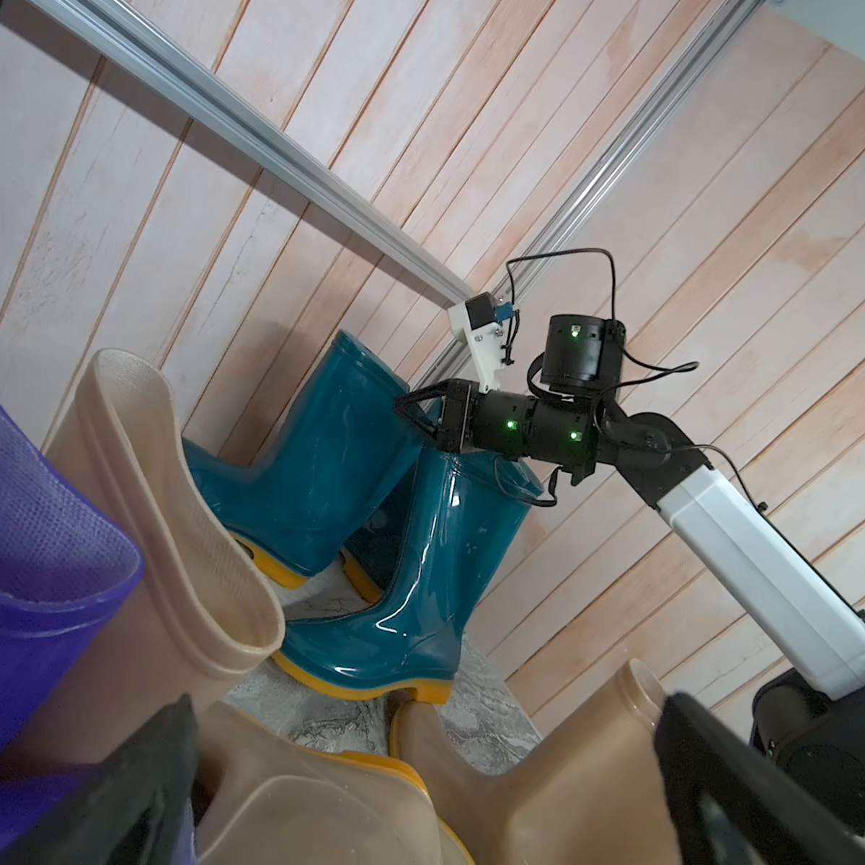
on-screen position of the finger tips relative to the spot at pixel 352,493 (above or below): below
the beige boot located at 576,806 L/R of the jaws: right
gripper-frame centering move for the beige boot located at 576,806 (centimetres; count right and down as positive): (12.2, 33.6)
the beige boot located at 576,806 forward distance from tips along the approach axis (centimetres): 16.3
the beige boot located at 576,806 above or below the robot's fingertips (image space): below
